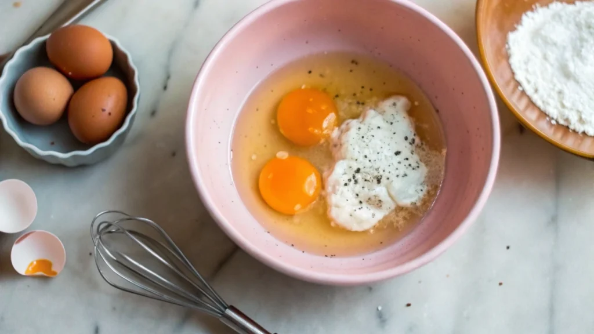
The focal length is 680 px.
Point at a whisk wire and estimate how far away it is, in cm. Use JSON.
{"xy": [156, 278], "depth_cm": 49.6}
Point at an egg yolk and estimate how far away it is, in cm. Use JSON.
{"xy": [306, 116], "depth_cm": 52.8}
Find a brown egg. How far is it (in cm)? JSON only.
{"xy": [97, 109], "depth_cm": 48.7}
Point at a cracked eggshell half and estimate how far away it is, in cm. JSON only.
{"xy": [38, 254], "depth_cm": 49.7}
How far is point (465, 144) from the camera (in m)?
0.497
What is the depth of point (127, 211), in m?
0.507
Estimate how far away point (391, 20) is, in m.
0.502
